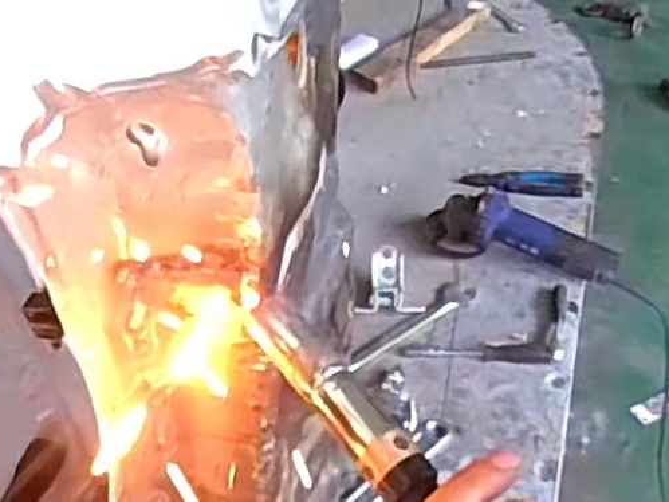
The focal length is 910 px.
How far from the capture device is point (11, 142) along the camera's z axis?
32.8cm

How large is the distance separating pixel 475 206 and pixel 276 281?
105.6cm

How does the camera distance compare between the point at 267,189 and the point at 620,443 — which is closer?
the point at 267,189

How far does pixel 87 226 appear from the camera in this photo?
0.388 m

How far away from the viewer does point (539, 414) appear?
1.211 metres

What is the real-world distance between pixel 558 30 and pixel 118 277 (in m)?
1.844

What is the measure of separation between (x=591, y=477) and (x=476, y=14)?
3.378 ft

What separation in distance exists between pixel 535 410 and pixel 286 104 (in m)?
0.901

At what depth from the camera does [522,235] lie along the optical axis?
139.1cm

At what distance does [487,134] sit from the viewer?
173.7 cm

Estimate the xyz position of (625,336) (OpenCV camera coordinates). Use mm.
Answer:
(625, 183, 1984)

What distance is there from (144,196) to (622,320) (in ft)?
5.841

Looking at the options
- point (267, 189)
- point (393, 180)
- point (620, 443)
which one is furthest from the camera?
point (620, 443)

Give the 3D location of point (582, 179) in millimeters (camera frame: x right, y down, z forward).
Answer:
(429, -124, 1596)

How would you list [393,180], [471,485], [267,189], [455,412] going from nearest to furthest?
1. [471,485]
2. [267,189]
3. [455,412]
4. [393,180]

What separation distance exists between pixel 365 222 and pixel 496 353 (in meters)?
0.339

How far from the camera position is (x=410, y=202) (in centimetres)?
155.9

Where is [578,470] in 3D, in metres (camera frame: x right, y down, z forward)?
(0.477, 0.428, 1.802)

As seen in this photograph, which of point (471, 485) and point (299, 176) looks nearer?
point (471, 485)

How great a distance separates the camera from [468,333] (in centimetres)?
133.3

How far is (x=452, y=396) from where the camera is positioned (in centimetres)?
123.5

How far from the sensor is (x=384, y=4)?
2008mm
